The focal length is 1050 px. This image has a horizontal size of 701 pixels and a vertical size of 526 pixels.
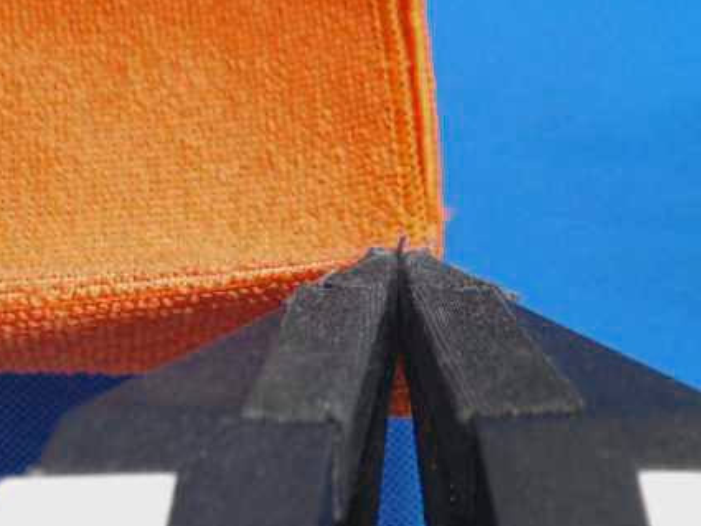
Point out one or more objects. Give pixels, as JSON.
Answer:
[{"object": "towel", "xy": [139, 117]}]

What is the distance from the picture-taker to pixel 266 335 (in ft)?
0.339

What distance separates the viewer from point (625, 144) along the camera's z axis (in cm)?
24.0

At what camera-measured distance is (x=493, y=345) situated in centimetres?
10.0

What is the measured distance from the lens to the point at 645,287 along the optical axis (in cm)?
23.2

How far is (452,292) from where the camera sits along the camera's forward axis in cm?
12.2

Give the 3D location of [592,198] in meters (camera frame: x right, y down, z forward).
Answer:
(0.055, -0.015, 0.236)

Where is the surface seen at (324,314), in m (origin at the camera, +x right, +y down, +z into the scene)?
(-0.003, 0.005, 0.112)

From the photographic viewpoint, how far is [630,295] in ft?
0.758

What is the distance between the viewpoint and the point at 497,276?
230 mm

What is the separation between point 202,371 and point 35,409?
0.439 feet

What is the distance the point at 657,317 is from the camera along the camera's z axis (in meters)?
0.230

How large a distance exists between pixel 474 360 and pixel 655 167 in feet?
0.517
